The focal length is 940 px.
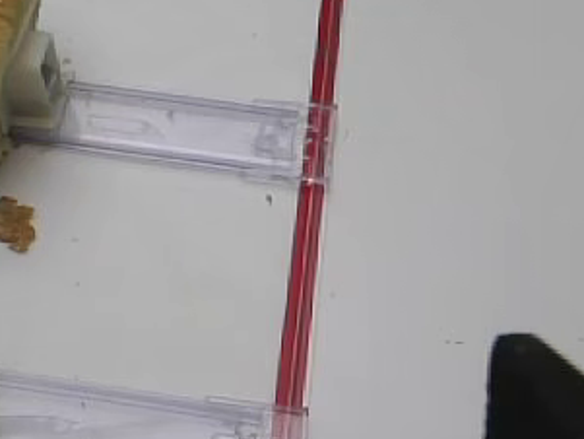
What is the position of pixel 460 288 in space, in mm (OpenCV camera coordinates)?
(65, 26, 376)

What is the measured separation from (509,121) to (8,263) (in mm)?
220

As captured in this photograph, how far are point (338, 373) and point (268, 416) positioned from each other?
31 millimetres

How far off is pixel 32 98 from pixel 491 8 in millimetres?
221

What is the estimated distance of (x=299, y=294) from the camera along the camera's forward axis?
368 millimetres

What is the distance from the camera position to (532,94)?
0.428 meters

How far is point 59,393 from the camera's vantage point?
1.113 ft

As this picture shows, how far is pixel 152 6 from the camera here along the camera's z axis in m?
0.433

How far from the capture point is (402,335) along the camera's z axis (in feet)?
1.194

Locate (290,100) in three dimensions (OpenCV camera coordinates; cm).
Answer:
(-0.1, -5.2, 41.4)

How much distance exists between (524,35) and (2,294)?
262 millimetres

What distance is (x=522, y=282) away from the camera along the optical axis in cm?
38.0

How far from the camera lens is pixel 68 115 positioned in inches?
15.68

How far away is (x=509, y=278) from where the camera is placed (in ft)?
1.248

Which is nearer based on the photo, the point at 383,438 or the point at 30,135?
the point at 383,438

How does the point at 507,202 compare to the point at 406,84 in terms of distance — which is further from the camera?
the point at 406,84

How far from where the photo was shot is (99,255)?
36.8cm

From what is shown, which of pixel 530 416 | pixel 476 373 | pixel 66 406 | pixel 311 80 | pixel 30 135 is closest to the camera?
pixel 530 416

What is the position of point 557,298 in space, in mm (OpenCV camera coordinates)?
(103, 30, 378)

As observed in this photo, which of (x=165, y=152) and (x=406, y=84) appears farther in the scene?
(x=406, y=84)

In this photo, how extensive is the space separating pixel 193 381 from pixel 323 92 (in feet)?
0.472

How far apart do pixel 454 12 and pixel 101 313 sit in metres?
0.220

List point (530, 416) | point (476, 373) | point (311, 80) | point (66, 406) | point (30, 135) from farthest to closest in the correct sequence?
point (311, 80)
point (30, 135)
point (476, 373)
point (66, 406)
point (530, 416)
